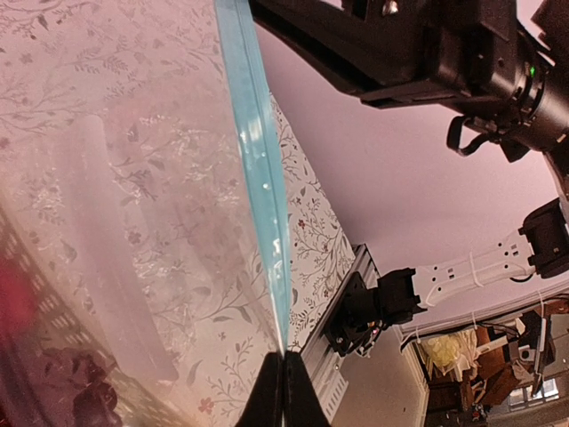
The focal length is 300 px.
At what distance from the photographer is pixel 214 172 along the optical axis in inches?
15.85

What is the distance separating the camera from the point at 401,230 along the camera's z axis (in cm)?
67.1

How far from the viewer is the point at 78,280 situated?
0.214 meters

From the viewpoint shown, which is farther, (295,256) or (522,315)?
(522,315)

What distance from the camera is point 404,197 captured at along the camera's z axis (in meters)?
0.645

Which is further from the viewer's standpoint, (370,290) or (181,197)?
(370,290)

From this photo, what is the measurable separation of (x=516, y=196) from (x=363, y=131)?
381 millimetres

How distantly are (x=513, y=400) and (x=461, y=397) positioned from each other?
253.0cm

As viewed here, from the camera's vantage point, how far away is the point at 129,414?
0.626ft

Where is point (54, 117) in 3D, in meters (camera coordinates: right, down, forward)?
(-0.228, -0.092, 0.237)

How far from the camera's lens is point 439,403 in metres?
2.505

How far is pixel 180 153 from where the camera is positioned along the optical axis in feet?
1.196

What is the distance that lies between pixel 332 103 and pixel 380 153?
0.154 meters

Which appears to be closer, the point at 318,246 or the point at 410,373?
the point at 318,246

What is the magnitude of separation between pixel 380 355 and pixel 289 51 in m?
0.725

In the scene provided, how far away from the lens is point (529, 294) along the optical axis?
1.797 ft

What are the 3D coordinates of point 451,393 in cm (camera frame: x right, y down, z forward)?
(178.7, 193.9, 244.4)
